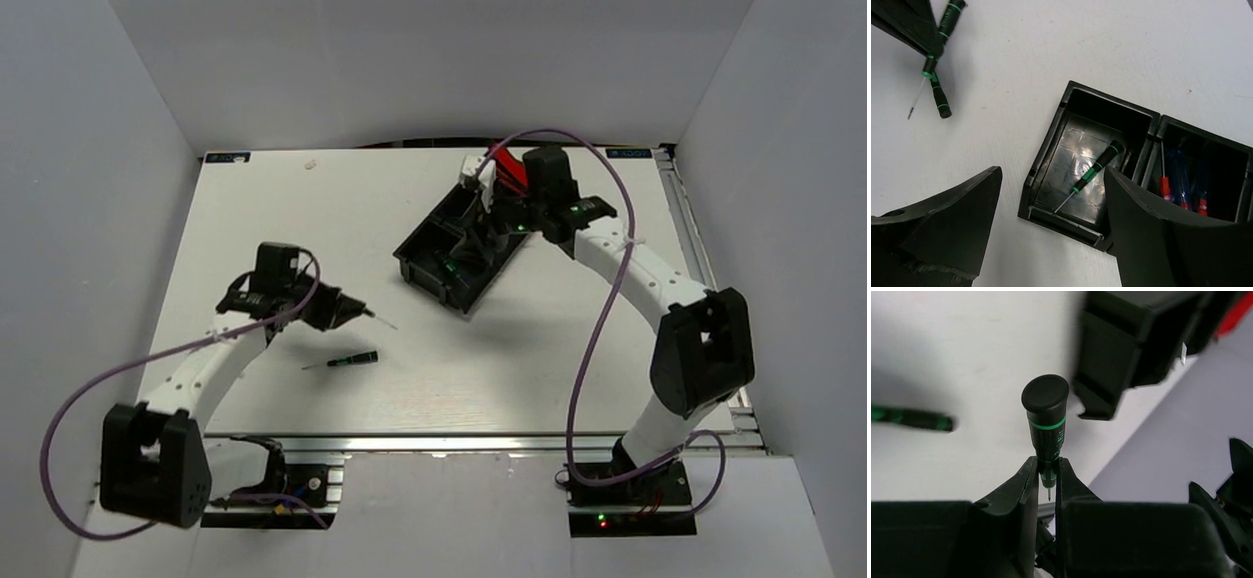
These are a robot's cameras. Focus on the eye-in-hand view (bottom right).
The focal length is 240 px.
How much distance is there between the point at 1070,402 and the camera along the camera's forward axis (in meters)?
0.359

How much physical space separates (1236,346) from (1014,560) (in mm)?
934

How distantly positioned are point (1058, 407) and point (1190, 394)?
84.4 cm

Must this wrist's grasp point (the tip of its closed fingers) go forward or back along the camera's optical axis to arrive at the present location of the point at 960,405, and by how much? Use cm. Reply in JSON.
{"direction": "forward", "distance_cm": 7.1}

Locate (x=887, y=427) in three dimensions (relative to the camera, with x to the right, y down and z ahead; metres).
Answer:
(-0.135, -0.007, 0.184)

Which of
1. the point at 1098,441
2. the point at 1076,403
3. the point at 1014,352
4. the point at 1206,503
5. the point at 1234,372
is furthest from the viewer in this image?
the point at 1234,372

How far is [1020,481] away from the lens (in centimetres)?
10.1

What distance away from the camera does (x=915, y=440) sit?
0.210 meters

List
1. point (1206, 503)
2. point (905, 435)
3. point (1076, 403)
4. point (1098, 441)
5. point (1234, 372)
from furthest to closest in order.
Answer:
point (1234, 372) > point (1098, 441) > point (1076, 403) > point (1206, 503) > point (905, 435)

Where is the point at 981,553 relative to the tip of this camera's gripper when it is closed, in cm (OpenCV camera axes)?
(-1.0, 0.7, -10.1)

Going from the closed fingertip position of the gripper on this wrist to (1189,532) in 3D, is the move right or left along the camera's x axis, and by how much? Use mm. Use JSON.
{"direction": "right", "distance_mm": 23}

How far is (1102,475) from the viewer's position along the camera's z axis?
863 millimetres

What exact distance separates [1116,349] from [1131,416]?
0.433 meters

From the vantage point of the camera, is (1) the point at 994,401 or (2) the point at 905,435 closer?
(2) the point at 905,435

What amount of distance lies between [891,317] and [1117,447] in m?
0.690

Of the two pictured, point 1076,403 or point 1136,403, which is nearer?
point 1076,403

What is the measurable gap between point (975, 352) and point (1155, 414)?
754 mm

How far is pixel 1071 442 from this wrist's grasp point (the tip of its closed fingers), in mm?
320

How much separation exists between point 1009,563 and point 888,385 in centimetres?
16.2

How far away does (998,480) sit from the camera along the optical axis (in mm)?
361

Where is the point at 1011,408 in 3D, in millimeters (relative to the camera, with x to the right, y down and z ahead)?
(-54, -33, 274)

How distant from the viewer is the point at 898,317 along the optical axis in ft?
0.474

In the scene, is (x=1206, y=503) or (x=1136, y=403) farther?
(x=1136, y=403)

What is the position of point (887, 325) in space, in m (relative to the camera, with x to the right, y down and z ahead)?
(-0.105, -0.068, 0.143)

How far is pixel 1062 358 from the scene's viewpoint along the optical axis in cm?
28.0

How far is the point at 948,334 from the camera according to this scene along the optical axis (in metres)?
0.172

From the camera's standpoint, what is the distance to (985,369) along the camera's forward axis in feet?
0.704
